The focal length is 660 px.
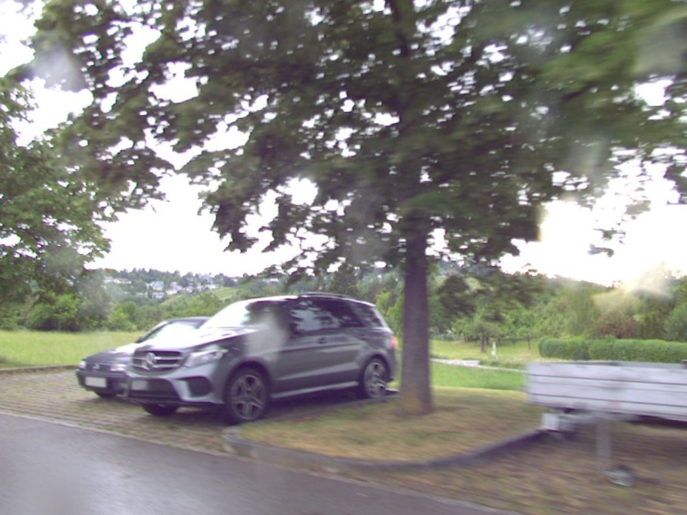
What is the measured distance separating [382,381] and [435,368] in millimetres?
2666

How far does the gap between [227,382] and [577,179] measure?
4661 mm

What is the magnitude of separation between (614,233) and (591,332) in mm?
53841

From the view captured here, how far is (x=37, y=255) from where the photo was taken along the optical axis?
19.5m

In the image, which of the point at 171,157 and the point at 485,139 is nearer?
the point at 485,139

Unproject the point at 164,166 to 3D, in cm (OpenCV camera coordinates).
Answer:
(-241, -118, 887)

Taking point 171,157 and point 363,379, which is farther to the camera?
point 363,379

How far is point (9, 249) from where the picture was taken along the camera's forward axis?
1650cm

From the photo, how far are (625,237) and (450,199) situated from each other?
5.20m

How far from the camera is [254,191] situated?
31.9 ft

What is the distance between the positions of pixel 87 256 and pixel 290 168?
29.4 feet

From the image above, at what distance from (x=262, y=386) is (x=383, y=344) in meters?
2.91

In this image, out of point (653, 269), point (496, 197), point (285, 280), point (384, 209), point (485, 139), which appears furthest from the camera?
point (653, 269)

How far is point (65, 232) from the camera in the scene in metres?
17.7

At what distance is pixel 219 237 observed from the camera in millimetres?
11435

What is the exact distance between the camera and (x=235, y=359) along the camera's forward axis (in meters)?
8.09

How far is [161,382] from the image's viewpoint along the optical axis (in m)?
7.98

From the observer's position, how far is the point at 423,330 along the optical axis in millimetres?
8163

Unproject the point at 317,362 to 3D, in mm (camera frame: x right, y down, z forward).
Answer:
(-378, 1477, 9395)

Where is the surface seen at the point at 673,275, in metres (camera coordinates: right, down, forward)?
(26.11, 1.42, 52.77)

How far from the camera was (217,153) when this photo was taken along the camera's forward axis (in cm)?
677

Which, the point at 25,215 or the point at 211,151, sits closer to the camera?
the point at 211,151

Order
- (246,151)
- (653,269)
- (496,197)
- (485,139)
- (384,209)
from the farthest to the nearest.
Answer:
(653,269) > (384,209) > (496,197) > (246,151) > (485,139)
